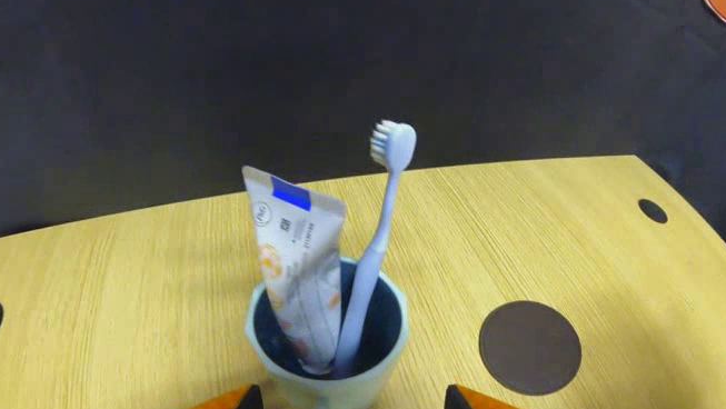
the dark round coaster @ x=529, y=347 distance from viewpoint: 0.253 m
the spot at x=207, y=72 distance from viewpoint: 0.269 m
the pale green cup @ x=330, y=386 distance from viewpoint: 0.133 m
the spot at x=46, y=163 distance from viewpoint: 0.272 m
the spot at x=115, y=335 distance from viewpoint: 0.239 m
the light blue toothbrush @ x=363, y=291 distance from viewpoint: 0.172 m
